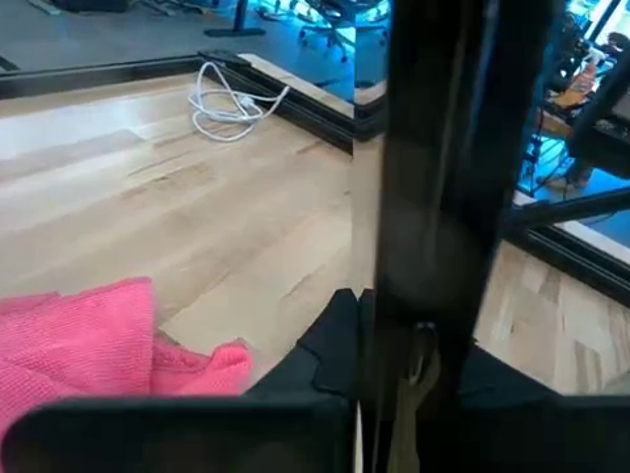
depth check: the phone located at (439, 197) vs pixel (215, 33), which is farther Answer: Pixel (215, 33), it's more distant.
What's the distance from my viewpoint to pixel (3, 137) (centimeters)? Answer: 39.5 centimeters.
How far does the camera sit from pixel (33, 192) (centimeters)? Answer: I'd estimate 34.9 centimeters.
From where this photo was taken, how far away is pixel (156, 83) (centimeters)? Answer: The depth is 58.1 centimeters.
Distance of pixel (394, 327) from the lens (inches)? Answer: 2.7 inches.
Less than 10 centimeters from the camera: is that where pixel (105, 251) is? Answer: no
